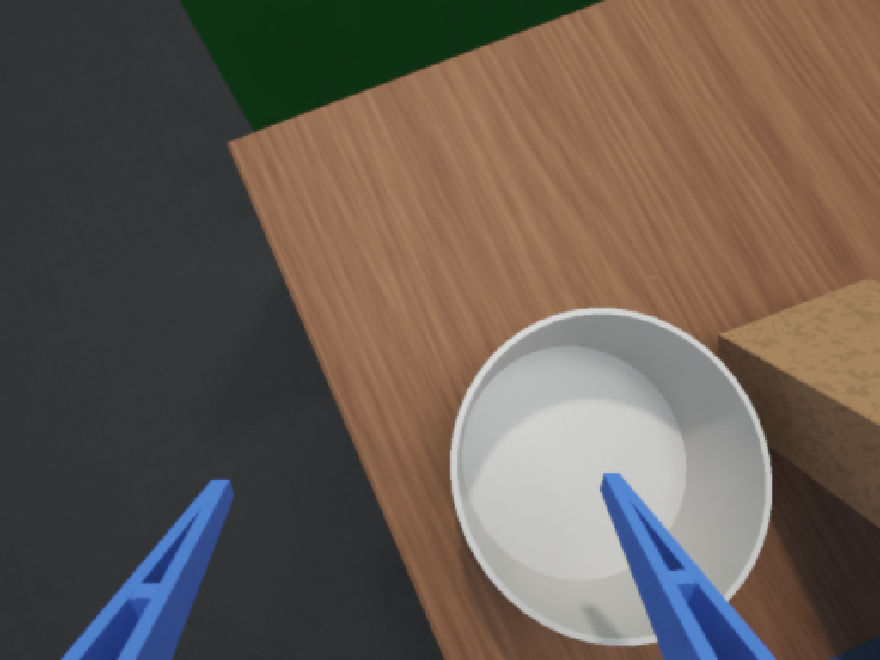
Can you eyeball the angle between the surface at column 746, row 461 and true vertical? ~4 degrees.
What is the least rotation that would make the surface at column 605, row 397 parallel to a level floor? ~0 degrees.
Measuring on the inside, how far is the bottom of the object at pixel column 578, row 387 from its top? ~3.9cm.
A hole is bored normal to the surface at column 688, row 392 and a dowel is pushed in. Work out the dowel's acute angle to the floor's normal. ~81 degrees.
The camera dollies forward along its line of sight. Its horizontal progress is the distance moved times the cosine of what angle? ~79 degrees.
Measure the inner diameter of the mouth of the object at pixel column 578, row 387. ~10.3cm.
